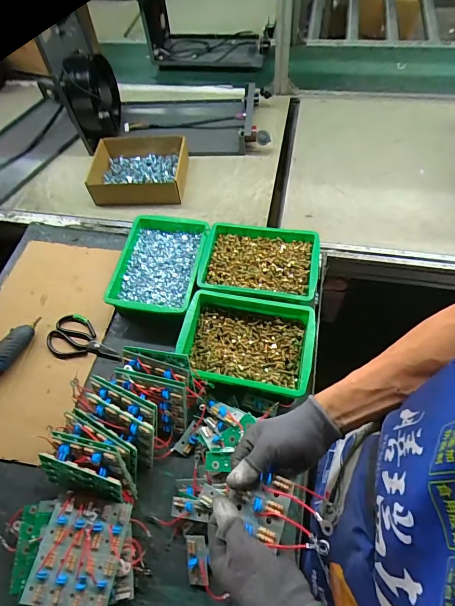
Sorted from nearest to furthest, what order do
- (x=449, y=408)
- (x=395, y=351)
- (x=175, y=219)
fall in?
(x=449, y=408)
(x=395, y=351)
(x=175, y=219)

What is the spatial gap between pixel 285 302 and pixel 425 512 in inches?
19.29

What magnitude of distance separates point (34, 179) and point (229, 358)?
807 millimetres

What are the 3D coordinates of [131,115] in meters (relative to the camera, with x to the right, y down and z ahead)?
(-0.315, -0.616, 1.192)

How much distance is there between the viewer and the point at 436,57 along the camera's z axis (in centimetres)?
131.2

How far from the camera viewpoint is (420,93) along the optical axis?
1.177 meters

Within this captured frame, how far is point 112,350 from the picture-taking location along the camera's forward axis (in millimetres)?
755

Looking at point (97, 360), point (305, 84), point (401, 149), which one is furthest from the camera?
point (305, 84)

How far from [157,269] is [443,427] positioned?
64.2cm

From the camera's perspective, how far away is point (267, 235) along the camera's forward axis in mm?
803

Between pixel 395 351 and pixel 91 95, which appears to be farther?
pixel 91 95

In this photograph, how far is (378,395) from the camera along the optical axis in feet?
1.341

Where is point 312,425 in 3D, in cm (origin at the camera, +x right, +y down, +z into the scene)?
(9.9, 14.3, 42.2)

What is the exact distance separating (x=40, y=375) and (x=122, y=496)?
308 millimetres

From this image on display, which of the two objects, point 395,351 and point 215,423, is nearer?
point 395,351

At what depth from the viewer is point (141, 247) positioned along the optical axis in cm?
83.3

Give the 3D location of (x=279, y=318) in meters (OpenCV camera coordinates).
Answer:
(0.105, 0.032, 0.737)

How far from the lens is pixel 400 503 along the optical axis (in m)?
0.271

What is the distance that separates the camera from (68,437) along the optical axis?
0.583 m

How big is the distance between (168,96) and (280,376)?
41.14 inches

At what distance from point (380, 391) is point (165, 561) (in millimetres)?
446

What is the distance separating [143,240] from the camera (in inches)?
33.16

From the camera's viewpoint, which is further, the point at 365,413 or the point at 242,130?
the point at 242,130
